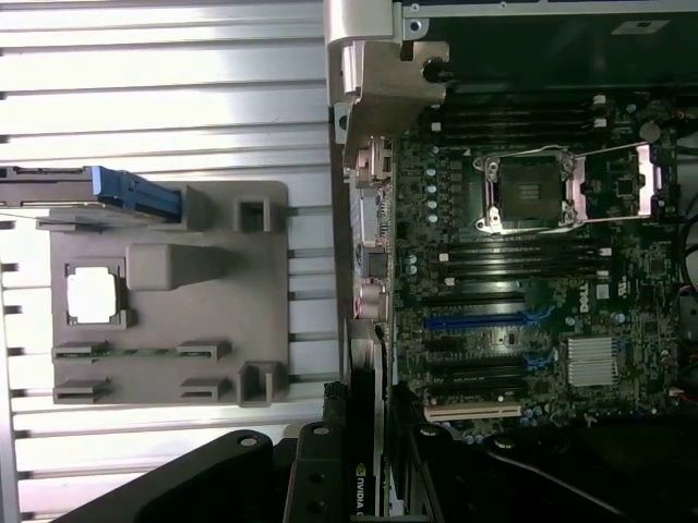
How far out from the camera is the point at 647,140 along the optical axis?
38.9cm

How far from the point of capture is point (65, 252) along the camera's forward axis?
39.5 cm

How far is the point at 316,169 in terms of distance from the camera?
1.337 ft

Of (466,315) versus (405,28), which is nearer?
(405,28)

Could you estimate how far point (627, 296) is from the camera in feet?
1.31

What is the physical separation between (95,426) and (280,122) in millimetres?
342

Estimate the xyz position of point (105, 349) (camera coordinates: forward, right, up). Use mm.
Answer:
(392, -224, -76)

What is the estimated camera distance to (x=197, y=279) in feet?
1.10

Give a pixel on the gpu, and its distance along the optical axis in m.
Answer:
(365, 463), 0.134 m

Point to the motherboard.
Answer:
(524, 274)

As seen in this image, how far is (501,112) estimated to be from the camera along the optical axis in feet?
1.27

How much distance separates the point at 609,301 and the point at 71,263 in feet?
1.64

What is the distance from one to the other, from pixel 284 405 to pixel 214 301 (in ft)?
0.40

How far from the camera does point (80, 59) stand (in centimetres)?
39.8

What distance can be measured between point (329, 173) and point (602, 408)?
1.119ft

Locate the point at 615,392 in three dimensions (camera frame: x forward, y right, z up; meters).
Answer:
(0.402, 0.253, -0.120)

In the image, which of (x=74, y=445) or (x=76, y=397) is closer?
(x=76, y=397)

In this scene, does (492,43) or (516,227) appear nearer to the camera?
(492,43)

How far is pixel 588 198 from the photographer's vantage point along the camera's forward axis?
15.49 inches
